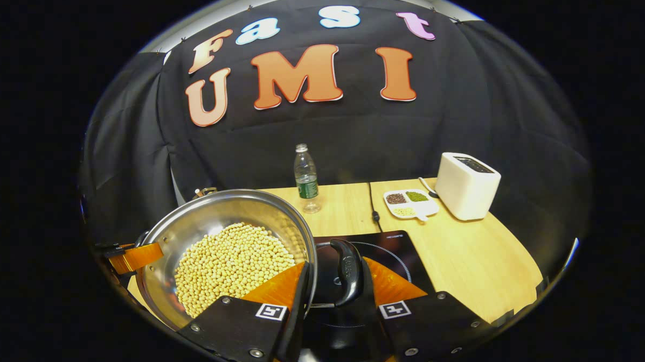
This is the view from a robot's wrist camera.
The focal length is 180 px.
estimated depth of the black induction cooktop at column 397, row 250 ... 29.0 cm
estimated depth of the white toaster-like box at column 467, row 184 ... 31.8 cm
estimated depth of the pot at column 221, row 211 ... 24.8 cm
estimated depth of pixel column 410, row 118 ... 58.3 cm
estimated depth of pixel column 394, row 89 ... 53.6 cm
